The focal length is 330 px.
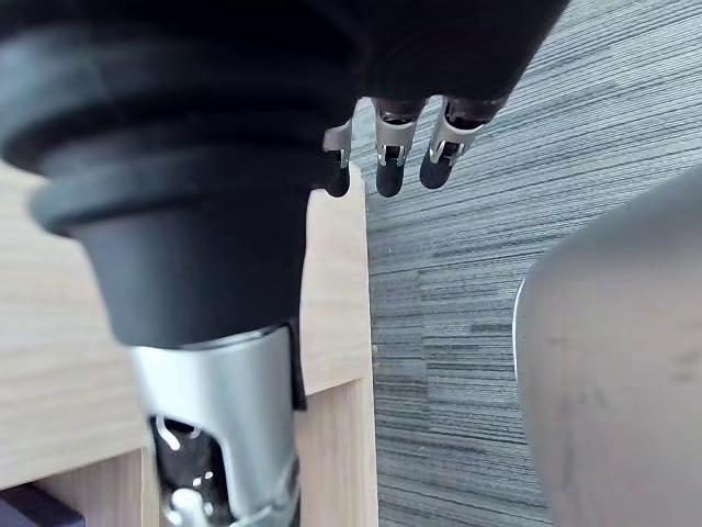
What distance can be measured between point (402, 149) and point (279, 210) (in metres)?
0.133

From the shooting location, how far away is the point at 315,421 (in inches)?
26.74

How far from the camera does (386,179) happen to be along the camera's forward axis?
19.8 cm

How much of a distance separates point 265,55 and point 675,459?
234 mm

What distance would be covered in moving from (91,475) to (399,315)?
0.529 m

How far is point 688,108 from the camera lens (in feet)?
1.525

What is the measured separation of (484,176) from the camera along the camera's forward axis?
619 mm

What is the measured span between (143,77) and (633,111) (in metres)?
0.707

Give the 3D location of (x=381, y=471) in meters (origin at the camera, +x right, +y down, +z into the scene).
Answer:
(0.080, 0.395, 0.665)

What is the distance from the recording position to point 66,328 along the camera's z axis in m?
0.250

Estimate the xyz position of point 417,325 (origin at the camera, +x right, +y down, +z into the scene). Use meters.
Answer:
(0.151, 0.099, 0.658)

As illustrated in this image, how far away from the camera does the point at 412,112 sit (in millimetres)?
131

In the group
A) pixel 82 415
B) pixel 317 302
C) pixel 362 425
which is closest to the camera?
pixel 82 415

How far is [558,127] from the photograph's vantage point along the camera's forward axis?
56.0 centimetres

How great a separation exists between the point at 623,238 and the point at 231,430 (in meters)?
0.171

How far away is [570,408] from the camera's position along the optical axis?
0.621 ft

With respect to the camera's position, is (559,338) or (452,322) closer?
(559,338)

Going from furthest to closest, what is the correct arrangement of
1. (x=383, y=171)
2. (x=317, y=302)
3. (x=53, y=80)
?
(x=317, y=302), (x=383, y=171), (x=53, y=80)

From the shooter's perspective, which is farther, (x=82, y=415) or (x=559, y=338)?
(x=82, y=415)

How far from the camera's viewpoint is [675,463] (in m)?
0.153

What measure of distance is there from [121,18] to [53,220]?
32 millimetres

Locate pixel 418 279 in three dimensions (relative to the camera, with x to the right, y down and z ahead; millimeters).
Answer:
(155, 7, 666)
